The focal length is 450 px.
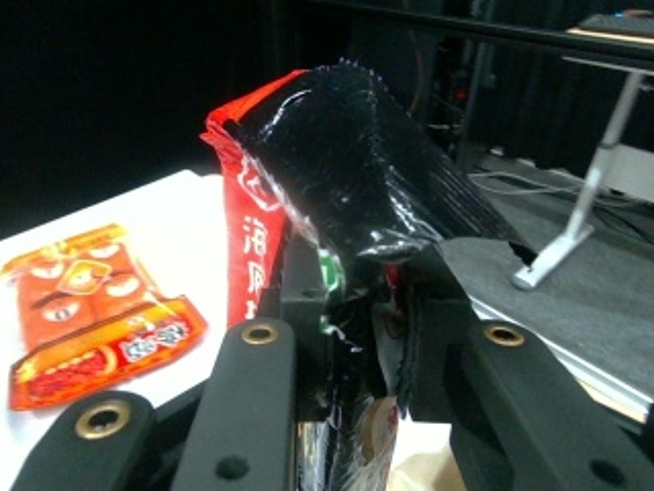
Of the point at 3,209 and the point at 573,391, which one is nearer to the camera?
the point at 573,391

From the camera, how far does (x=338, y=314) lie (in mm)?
79

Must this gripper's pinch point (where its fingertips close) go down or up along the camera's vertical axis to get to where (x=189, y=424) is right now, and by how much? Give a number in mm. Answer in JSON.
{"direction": "down", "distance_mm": 20}

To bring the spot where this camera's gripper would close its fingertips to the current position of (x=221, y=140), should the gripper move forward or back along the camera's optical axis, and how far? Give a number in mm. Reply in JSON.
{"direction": "forward", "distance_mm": 20}

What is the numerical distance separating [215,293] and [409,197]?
0.482 metres

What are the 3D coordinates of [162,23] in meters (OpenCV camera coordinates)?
(-0.488, -0.658, 1.292)

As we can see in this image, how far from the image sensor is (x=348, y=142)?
86mm

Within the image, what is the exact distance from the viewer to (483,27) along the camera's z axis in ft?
3.277

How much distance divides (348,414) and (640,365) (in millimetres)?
1460

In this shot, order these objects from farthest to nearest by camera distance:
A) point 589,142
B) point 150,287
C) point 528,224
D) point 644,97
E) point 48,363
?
point 589,142, point 528,224, point 644,97, point 150,287, point 48,363

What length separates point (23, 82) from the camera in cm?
108.2

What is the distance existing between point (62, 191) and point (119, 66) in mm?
396

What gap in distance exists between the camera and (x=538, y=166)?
2110 millimetres

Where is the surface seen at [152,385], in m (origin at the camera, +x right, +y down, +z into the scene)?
(-0.170, 0.136, 0.425)

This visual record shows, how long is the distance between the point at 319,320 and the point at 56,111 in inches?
53.59

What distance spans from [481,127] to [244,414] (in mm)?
1773

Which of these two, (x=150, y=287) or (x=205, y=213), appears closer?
(x=150, y=287)

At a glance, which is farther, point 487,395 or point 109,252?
point 109,252

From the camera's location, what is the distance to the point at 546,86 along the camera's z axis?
1911 mm

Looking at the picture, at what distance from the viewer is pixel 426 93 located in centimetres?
153.1

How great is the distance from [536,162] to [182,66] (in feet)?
5.310

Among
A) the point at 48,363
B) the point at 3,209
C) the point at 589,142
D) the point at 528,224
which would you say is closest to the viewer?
the point at 48,363

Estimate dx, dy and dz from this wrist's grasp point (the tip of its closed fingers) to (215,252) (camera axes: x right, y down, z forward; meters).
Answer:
(-0.155, 0.003, 0.480)

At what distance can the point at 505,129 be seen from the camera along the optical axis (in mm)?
2129

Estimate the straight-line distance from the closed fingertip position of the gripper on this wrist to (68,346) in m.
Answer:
0.437

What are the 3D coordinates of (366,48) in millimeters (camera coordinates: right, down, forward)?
(128, -638, 1437)

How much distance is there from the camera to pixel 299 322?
3.01 inches
